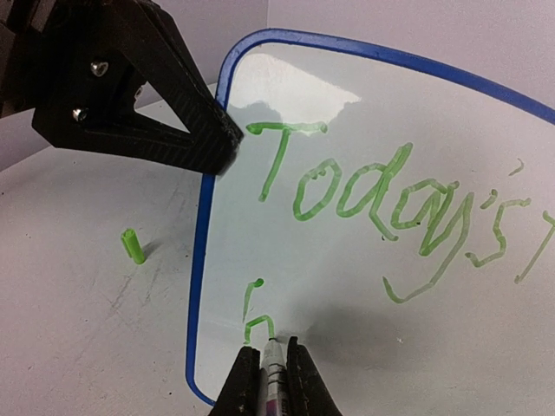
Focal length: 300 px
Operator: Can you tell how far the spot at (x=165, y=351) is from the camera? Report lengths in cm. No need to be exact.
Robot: 21 centimeters
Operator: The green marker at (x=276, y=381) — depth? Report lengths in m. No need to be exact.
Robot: 0.07 meters
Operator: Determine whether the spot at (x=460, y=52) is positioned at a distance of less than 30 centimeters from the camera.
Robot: no
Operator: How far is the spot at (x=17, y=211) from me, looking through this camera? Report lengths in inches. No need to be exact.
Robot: 12 inches
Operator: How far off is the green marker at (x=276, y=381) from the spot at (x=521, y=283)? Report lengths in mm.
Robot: 101 millimeters
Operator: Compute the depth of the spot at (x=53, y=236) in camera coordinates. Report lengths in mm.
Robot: 288 millimeters
